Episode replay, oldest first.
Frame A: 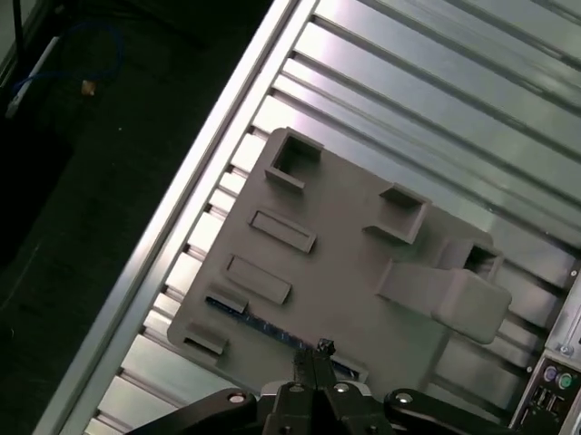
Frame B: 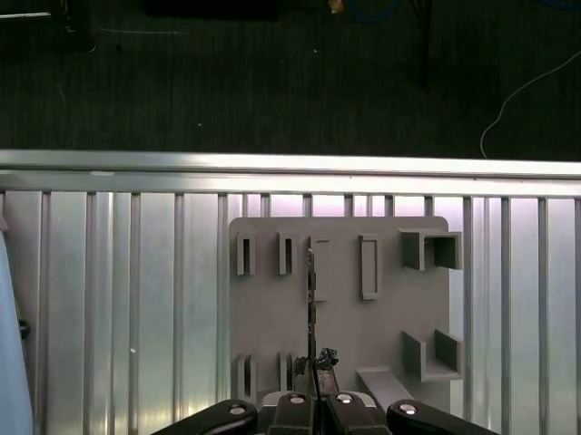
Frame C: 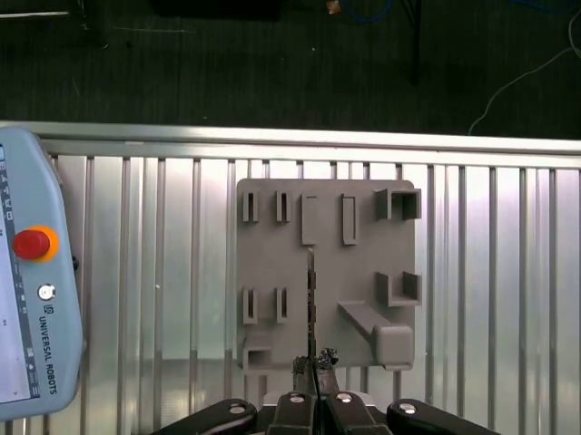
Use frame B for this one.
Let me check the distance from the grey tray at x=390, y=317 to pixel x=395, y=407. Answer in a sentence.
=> A straight line from the grey tray at x=390, y=317 to pixel x=395, y=407 would be 23.7 cm long.
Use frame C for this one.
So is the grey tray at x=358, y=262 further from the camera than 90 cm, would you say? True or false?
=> false
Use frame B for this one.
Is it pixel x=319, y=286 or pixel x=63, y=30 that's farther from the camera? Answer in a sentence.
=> Of pixel x=319, y=286 and pixel x=63, y=30, the one with the larger depth is pixel x=63, y=30.
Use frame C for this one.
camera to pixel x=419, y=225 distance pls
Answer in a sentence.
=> In camera coordinates, pixel x=419, y=225 has a depth of 42.9 cm.
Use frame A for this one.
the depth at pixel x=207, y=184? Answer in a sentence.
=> Pixel x=207, y=184 appears at a camera distance of 31.5 cm.
